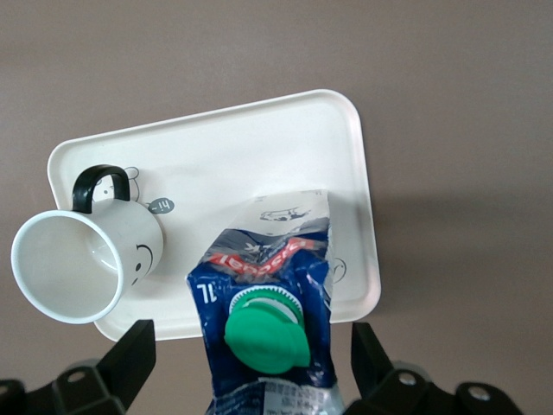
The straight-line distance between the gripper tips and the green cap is 4 cm.
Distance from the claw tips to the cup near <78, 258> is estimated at 24 cm.
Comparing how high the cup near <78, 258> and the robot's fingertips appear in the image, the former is higher.
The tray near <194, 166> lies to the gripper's left.
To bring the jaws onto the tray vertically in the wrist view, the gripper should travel 8 cm up.
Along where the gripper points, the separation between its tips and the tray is 17 cm.
